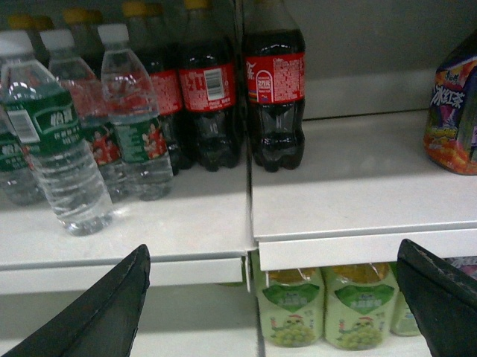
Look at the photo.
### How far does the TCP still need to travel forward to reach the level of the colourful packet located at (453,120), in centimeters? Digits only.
28.6

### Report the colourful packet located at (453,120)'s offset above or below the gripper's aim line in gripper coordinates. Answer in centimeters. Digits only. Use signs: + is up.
-4.4

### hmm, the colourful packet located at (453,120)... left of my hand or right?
right

